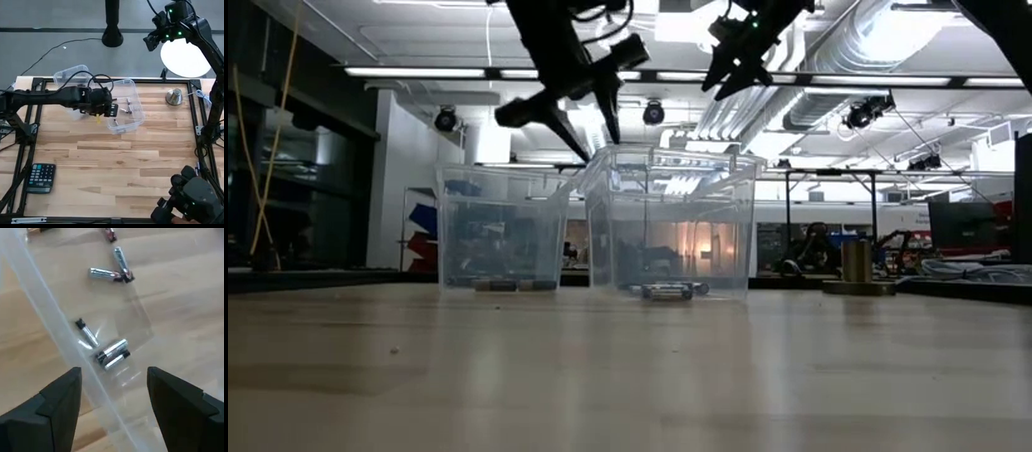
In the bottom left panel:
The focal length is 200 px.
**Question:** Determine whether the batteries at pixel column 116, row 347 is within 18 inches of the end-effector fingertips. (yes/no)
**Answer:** Yes.

